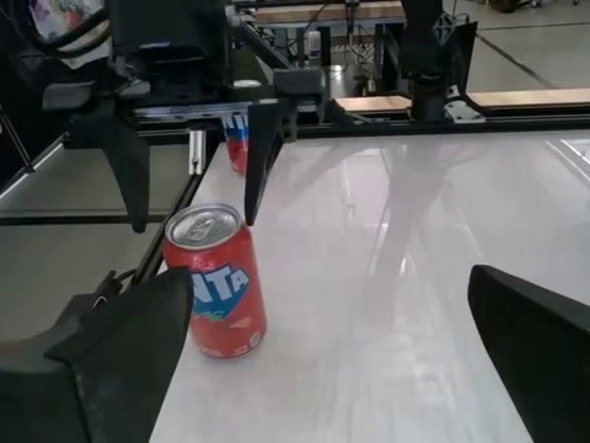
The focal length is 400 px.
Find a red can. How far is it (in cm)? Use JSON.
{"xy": [207, 231], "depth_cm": 27.9}
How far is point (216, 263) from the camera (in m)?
0.27
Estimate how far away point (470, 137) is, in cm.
64.1
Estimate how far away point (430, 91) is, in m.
0.64
